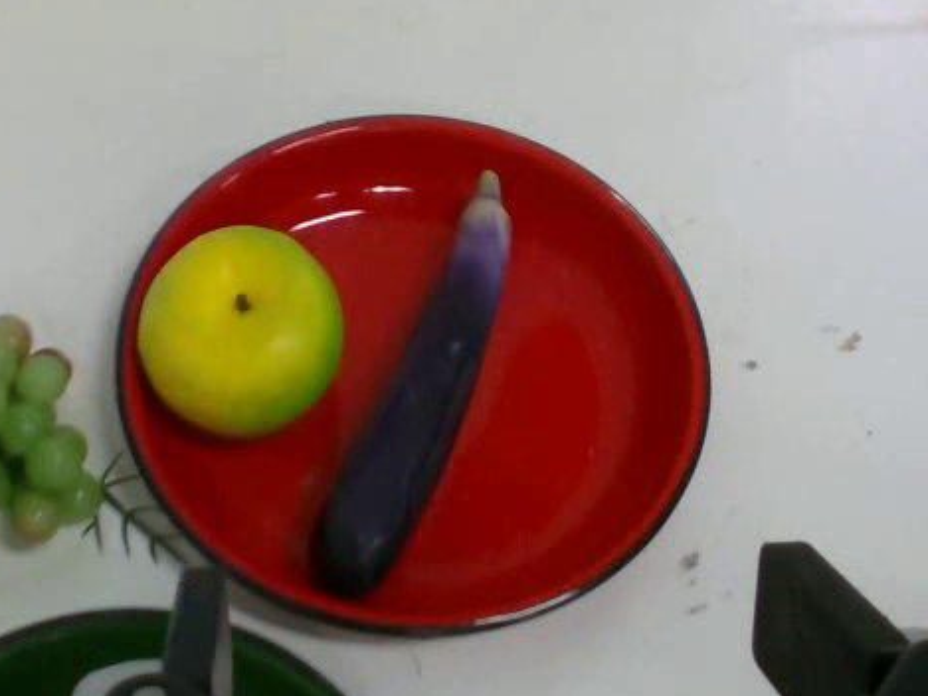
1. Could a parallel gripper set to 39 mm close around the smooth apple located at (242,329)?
No
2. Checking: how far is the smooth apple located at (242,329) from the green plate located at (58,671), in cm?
It comes to 14.7 cm.
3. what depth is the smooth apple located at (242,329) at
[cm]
45.8 cm from the camera.
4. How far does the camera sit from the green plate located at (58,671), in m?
I'd estimate 0.452 m.
